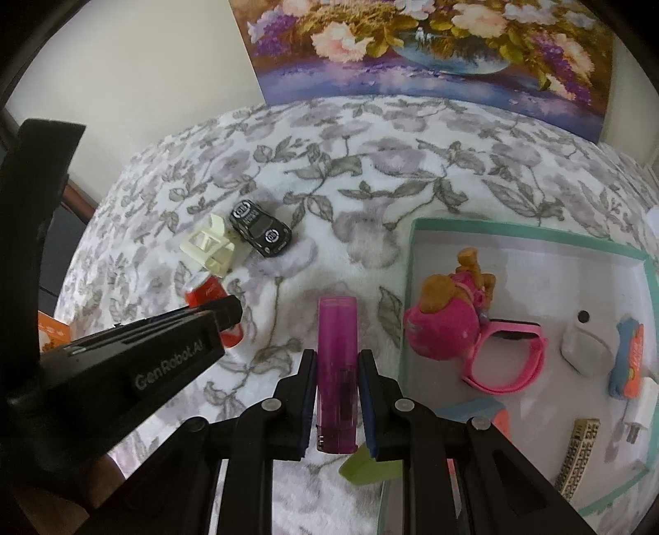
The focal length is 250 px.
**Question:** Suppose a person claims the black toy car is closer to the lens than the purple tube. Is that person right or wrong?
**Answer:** Wrong

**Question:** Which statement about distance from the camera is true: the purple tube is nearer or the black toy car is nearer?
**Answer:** The purple tube is nearer

